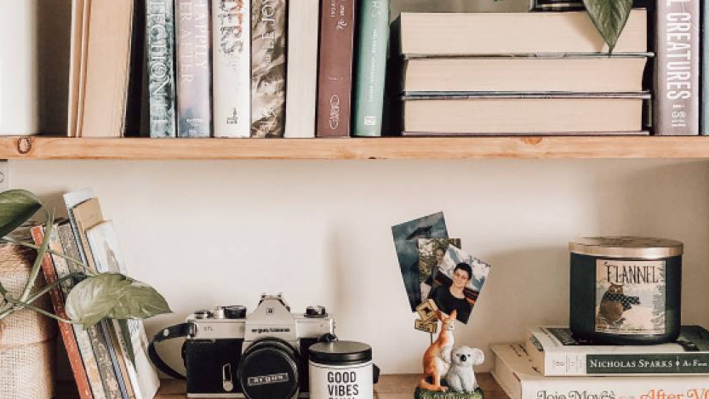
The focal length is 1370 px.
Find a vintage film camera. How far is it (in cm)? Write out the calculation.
Location: (248, 350)
Edges: (152, 361), (334, 339)
Span in the image = √((334 - 152)² + (361 - 339)²) = 183 px
Physical span ≈ 16.8 cm
Distance from the camera = focal length × physical span / span in the image = 1370 × 16.8 / 183 = 125.8 cm
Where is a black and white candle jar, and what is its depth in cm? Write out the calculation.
Location: (625, 289)
Edges: (570, 286), (680, 293)
Span in the image = √((680 - 570)² + (293 - 286)²) = 110 px
Physical span ≈ 10.0 cm
Distance from the camera = focal length × physical span / span in the image = 1370 × 10.0 / 110 = 124.5 cm
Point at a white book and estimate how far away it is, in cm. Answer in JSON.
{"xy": [632, 389], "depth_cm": 122.0}
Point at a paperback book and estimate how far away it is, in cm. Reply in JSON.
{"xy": [630, 358], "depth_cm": 122.6}
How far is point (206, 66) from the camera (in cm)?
118.2
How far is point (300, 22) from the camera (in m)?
1.179
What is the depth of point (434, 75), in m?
1.186
